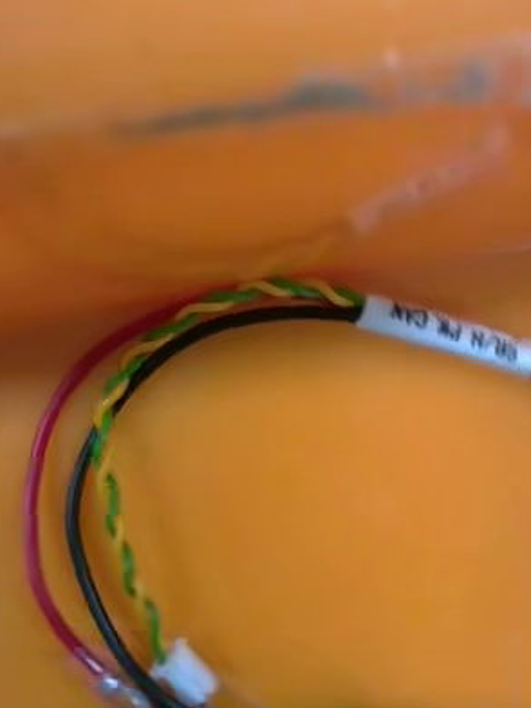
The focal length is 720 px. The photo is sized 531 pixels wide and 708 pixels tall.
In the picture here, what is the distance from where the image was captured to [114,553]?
97mm

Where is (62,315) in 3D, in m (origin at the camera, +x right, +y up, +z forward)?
(-0.027, 0.005, 0.093)

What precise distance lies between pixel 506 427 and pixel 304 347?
0.029 m

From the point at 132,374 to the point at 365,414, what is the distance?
32 millimetres

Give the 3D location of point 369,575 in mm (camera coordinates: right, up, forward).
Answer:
(14, -31, 97)

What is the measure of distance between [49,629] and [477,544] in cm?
6.1

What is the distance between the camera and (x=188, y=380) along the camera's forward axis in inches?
3.78

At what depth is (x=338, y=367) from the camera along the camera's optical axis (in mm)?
96

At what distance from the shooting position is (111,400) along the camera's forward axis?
0.310ft

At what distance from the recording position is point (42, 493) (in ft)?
0.318

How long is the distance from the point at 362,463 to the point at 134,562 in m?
0.034

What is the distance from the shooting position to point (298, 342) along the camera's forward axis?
0.314 feet

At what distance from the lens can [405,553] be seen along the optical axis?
0.318 ft

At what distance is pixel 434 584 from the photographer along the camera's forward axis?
0.318 ft

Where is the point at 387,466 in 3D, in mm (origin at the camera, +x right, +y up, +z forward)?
(16, -15, 96)

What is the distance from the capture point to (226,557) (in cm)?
9.7
